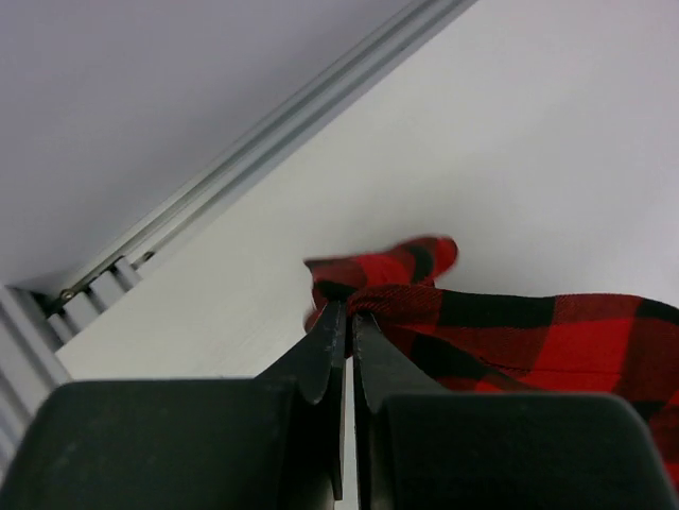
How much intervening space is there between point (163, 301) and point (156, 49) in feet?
0.670

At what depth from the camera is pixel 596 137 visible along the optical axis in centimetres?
39.5

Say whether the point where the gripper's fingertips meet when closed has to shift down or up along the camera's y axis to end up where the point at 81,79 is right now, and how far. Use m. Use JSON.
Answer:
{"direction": "up", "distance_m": 0.137}

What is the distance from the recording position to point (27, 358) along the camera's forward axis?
14.00 inches

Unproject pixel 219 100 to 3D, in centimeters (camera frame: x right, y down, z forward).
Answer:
(-11.5, -14.1, 37.5)

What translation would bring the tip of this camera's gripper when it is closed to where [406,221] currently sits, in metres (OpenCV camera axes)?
(0.056, -0.050, 0.230)

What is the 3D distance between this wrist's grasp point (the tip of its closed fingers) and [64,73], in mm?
255

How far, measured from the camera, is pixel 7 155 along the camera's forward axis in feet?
0.914

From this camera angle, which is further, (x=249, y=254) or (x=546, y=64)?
(x=546, y=64)

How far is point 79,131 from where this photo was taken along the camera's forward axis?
303 mm

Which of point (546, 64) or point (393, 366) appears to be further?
point (546, 64)

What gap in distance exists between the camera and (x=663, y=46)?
421mm

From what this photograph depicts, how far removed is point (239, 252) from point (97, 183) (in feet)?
0.434

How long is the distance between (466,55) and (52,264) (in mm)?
456

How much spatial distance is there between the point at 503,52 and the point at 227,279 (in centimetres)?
35.9

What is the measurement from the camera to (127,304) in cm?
36.9

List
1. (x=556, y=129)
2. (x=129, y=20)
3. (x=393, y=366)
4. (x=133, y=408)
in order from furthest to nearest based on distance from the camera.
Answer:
(x=556, y=129)
(x=129, y=20)
(x=393, y=366)
(x=133, y=408)

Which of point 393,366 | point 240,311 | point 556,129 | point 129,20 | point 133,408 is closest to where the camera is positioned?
point 133,408

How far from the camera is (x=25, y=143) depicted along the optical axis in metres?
0.281

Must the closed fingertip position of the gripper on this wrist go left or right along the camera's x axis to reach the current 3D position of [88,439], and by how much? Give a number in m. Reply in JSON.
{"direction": "left", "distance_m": 0.021}

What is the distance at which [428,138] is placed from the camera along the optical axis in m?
0.401

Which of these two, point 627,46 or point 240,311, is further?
point 627,46

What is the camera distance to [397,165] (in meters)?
0.395

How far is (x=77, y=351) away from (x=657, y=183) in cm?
54.6

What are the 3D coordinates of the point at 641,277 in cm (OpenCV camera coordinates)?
(25.9, 1.9, 35.8)

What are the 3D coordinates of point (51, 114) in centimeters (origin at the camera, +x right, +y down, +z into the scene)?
(-20.0, -9.6, 27.9)

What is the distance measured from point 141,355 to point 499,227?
0.335 m
